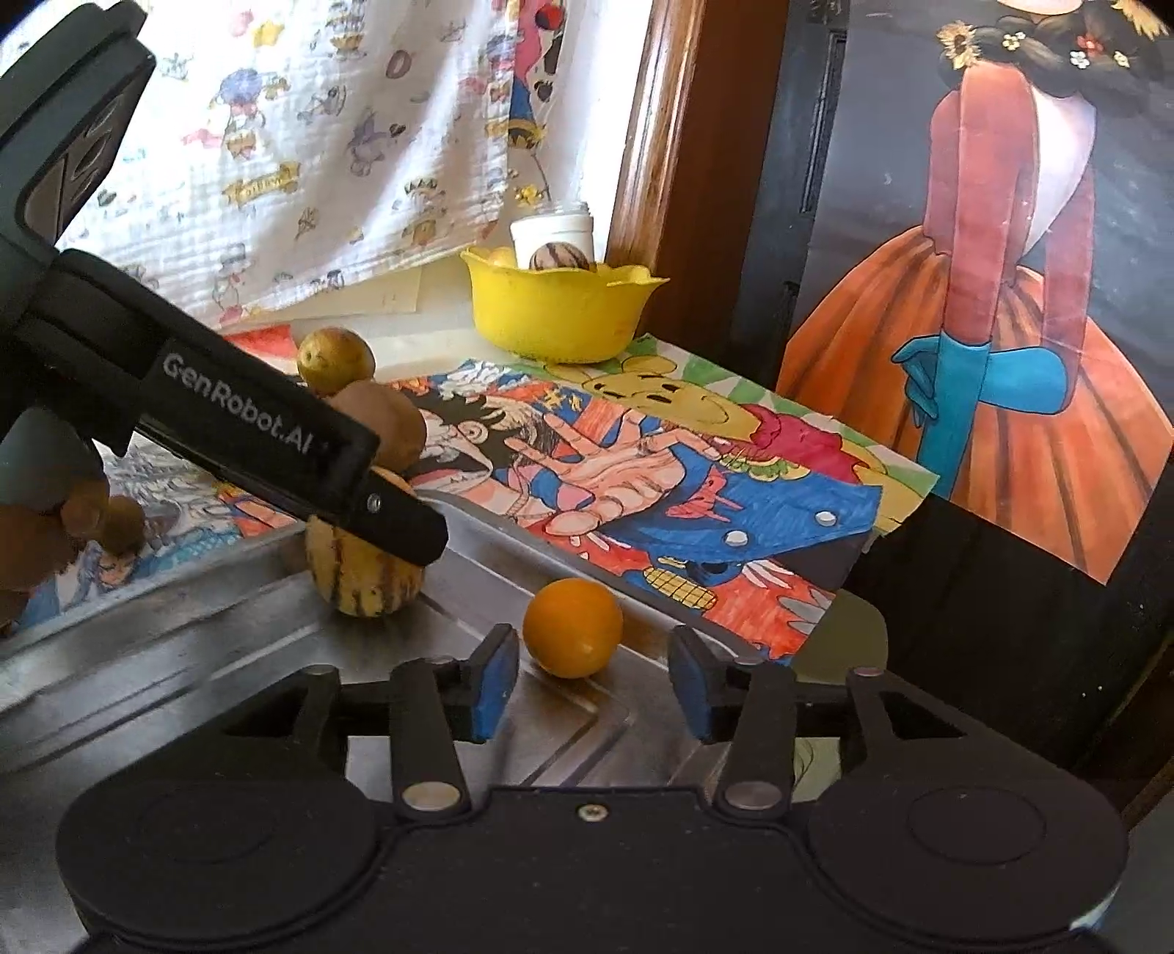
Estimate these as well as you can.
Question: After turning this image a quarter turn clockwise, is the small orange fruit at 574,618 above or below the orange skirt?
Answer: Above.

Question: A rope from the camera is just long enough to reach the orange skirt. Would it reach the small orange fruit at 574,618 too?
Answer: Yes.

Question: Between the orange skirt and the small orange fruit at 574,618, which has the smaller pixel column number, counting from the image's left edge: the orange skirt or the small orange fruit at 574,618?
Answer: The small orange fruit.

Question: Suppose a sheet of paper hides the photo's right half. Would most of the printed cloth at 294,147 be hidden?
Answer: No.

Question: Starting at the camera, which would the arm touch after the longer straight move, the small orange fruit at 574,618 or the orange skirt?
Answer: The orange skirt.

